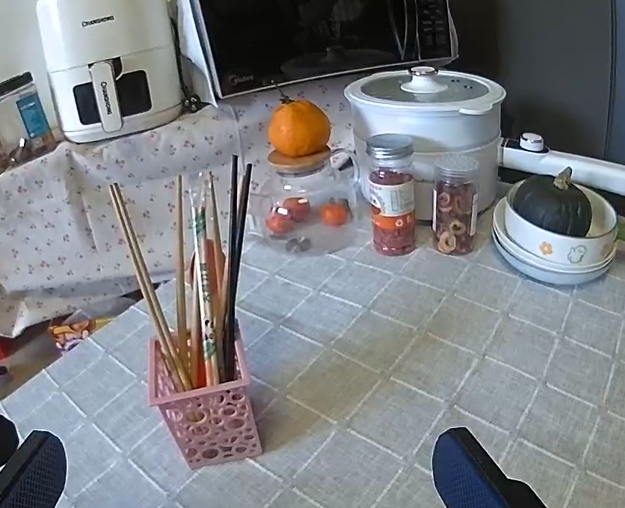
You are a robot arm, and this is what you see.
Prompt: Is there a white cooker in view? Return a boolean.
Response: true

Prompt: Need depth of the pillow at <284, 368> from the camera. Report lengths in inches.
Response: No pillow in view, so I can't say.

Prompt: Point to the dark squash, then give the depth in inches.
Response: <552, 227>, 18.7 inches

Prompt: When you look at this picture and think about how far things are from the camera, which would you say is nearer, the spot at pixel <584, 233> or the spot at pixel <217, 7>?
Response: The spot at pixel <584, 233>, by the look of it.

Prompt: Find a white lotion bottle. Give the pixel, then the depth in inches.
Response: I don't see any white lotion bottle in this image.

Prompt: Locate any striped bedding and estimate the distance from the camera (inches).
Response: No striped bedding in view, so I can't say.

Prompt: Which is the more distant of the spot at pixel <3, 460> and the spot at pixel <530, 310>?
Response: I'd go with the spot at pixel <530, 310>.

